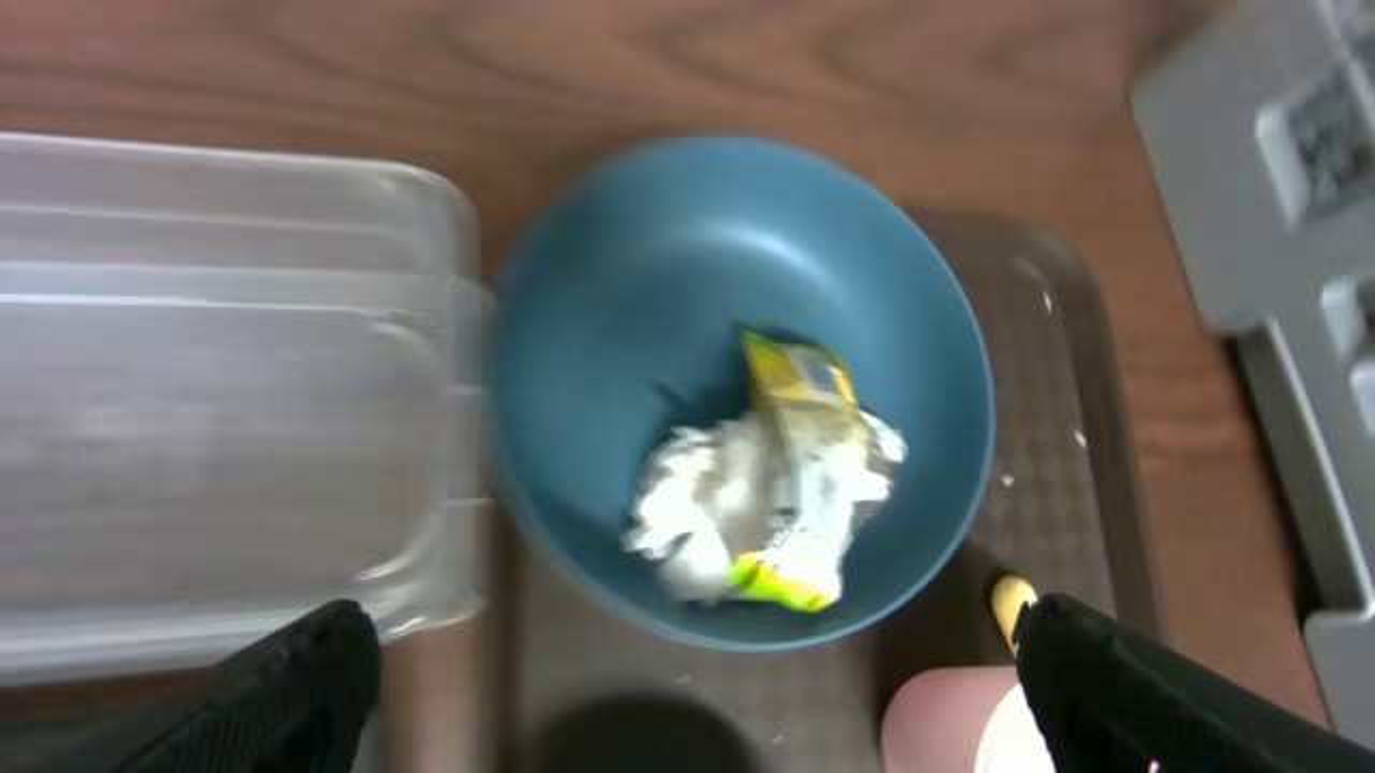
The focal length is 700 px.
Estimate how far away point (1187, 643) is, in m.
0.332
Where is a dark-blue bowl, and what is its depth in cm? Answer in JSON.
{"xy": [718, 237], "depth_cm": 31.9}
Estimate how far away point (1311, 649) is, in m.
0.343
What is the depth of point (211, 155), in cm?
29.0
